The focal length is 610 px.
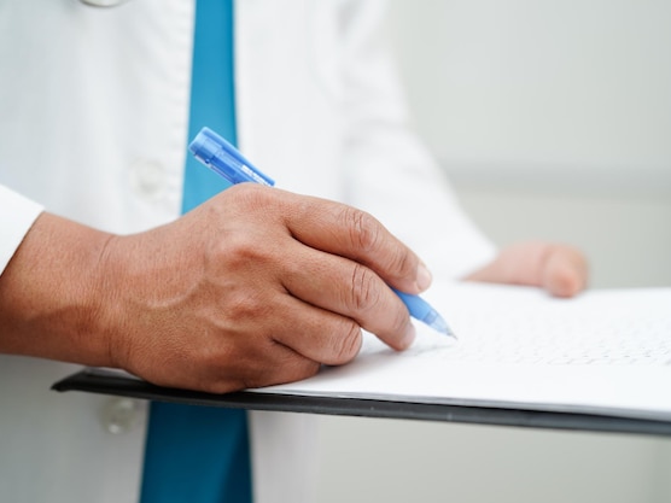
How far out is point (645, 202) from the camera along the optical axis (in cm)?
130

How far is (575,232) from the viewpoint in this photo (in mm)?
1317

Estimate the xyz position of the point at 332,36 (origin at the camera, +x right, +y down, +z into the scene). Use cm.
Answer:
(0, -25, 72)

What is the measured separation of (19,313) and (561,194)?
1.17 metres

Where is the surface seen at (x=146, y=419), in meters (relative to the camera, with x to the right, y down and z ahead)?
(-0.15, 0.13, 0.48)

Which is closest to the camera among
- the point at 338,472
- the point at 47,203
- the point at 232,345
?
the point at 232,345

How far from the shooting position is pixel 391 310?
1.26 ft

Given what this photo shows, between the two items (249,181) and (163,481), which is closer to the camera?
(249,181)

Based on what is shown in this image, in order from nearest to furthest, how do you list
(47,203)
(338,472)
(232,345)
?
(232,345) → (47,203) → (338,472)

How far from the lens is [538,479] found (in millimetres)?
1308

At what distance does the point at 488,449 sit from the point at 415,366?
1001 mm

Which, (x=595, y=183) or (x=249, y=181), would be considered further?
(x=595, y=183)

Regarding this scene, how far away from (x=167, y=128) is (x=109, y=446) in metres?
0.26

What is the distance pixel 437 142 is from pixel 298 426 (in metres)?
0.89

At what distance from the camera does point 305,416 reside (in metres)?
0.59

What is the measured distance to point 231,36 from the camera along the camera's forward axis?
1.95 feet

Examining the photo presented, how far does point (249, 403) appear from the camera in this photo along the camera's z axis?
35cm

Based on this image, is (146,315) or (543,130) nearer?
(146,315)

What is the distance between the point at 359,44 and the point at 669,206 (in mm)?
862

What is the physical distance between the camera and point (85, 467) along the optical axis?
1.60 feet

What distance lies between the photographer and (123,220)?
504mm

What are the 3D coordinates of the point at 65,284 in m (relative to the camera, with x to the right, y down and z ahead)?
(-0.17, 0.02, 0.38)

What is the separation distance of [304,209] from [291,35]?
1.17 feet
